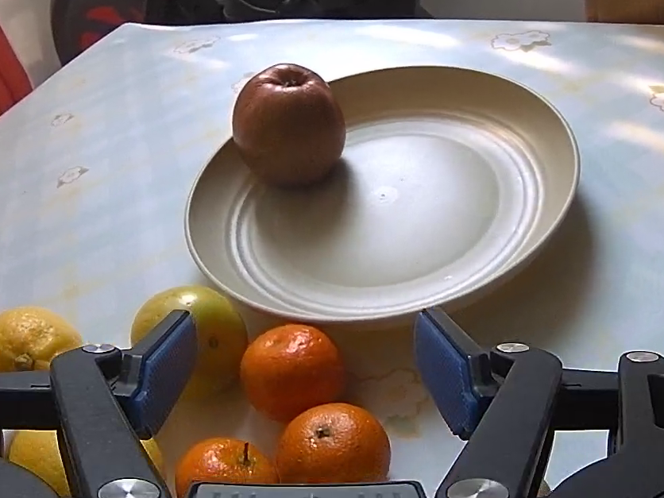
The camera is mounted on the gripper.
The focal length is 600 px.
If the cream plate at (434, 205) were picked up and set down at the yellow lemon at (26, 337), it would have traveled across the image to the left.
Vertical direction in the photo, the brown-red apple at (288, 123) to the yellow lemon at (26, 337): down.
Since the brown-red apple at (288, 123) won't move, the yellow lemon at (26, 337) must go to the right in the image to meet it.
